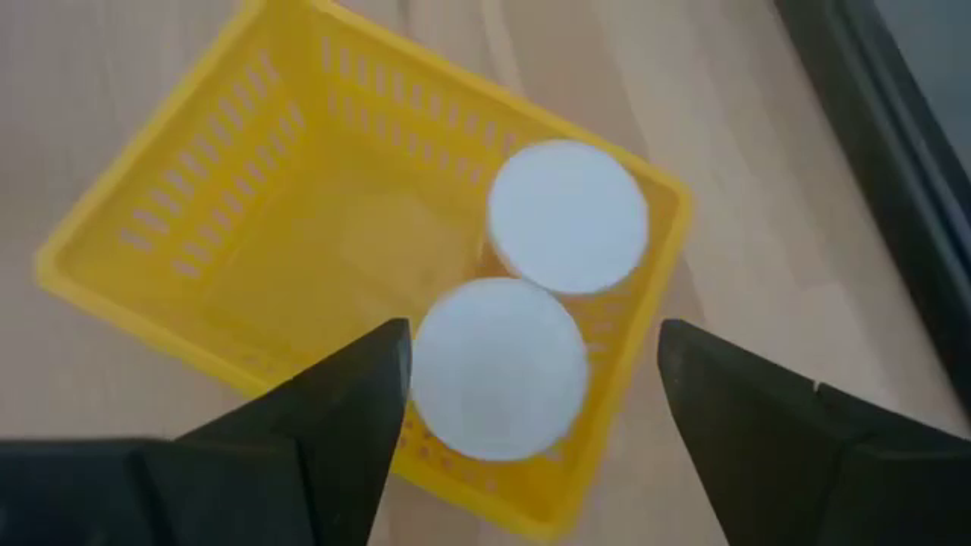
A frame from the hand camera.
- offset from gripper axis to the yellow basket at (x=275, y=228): 0.090 meters left, 0.005 meters up
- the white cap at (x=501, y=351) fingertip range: 0.011 meters
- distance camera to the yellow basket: 0.187 meters
